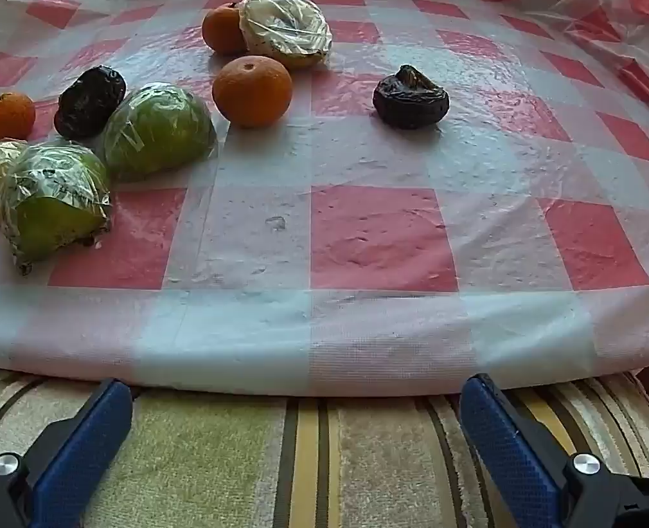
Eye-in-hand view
the striped towel-covered cushion @ 295,518 depth: 9 centimetres
the point at 416,314 depth value: 14 centimetres
lens-to-point at 401,11 distance: 34 centimetres
the point at 453,139 distance from viewpoint: 20 centimetres
camera-to-point at 186,381 distance: 12 centimetres
d(the striped towel-covered cushion @ 295,518, the point at 401,11): 42 centimetres
